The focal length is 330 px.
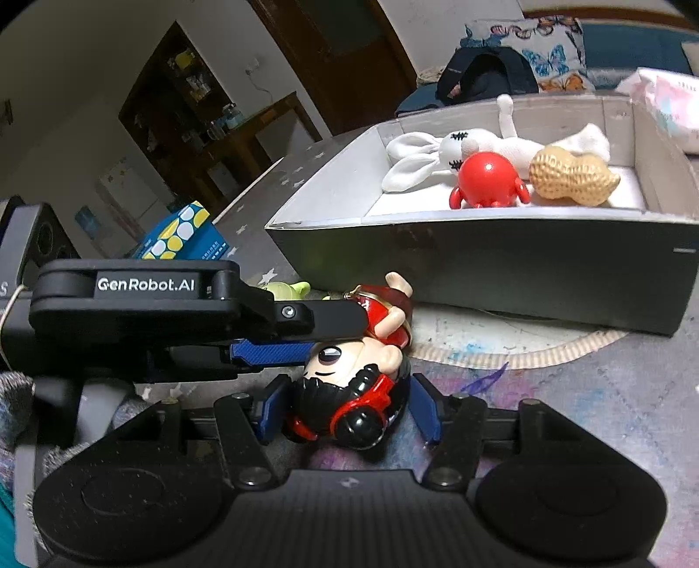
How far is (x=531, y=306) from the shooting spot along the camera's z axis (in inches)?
6.12

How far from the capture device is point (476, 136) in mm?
242

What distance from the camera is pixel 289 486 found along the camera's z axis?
53mm

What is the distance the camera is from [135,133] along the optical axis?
3429mm

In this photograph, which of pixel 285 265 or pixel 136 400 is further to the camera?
pixel 285 265

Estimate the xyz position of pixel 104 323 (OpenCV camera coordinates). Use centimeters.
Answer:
(-8.3, 0.7, 8.7)

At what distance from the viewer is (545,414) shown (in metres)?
0.07

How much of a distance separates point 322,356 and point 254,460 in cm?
7.6

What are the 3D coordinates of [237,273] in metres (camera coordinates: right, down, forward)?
(-0.038, -0.010, 0.107)

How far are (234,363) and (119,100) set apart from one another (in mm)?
4986

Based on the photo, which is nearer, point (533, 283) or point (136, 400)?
point (136, 400)

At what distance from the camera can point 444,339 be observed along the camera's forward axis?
188 millimetres

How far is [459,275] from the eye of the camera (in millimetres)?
169

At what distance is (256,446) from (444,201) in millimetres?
270

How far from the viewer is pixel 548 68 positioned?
3.080ft

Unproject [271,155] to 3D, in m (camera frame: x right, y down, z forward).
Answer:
(-0.743, -1.425, 2.855)

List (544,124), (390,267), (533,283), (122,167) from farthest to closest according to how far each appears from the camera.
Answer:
(122,167)
(544,124)
(390,267)
(533,283)

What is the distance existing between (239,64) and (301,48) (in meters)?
0.62

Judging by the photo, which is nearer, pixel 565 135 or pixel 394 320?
pixel 394 320

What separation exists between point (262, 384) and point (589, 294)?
223 millimetres

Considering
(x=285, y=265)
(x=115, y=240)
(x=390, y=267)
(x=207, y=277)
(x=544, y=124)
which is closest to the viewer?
(x=207, y=277)

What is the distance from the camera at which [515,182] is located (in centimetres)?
20.2

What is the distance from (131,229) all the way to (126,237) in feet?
0.66
